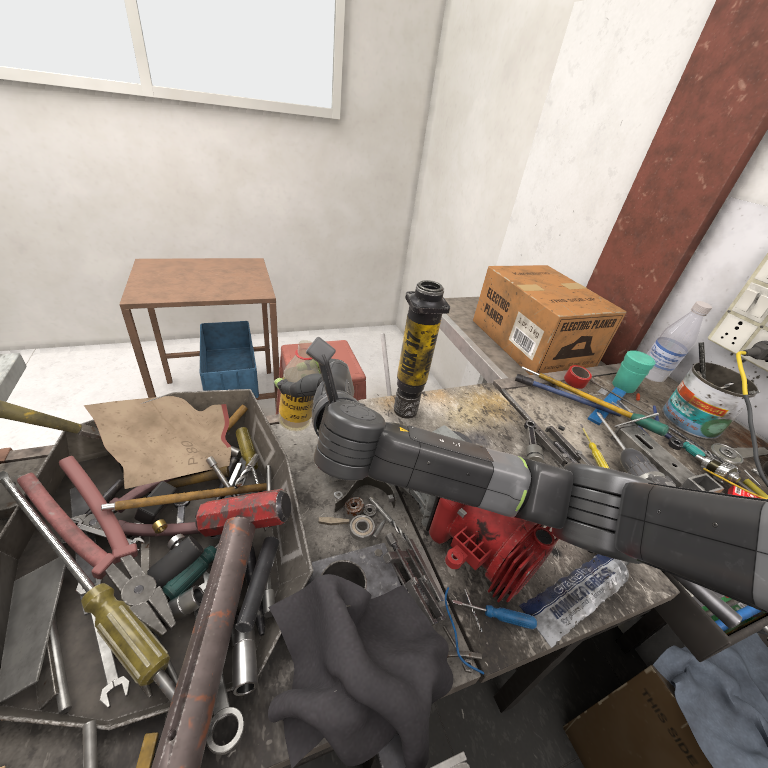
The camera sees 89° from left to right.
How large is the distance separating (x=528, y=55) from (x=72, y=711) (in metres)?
1.954

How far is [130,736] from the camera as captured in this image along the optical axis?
371 mm

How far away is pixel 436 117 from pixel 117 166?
1525mm

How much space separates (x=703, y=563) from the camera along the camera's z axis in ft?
0.968

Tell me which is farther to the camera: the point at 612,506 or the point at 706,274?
the point at 706,274

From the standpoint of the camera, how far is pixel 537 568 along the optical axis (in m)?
0.512

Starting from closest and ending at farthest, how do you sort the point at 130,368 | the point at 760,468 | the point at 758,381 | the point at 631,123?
the point at 760,468
the point at 758,381
the point at 631,123
the point at 130,368

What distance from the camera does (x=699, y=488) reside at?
25.51 inches

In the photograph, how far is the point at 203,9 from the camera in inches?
60.83

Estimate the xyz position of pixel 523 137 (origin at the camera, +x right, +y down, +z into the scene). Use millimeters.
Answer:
(515, -909, 1440)

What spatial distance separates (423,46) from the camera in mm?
1866

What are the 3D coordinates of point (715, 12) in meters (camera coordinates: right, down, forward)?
(0.710, -0.795, 0.836)

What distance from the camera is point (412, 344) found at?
67.7 cm

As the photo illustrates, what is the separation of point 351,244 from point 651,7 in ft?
5.264

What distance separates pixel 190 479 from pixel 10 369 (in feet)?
0.928

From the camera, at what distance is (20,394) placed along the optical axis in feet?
5.926

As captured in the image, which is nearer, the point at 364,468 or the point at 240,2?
the point at 364,468

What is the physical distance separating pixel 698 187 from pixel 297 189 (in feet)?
5.721

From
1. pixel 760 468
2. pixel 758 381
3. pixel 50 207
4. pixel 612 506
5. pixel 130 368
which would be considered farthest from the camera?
pixel 130 368

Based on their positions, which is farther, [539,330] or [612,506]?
[539,330]

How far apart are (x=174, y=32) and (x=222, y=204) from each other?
0.648 m

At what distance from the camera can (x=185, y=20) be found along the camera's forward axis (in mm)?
1546

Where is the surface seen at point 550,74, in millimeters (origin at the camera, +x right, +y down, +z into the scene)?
(553, -1027, 1296)
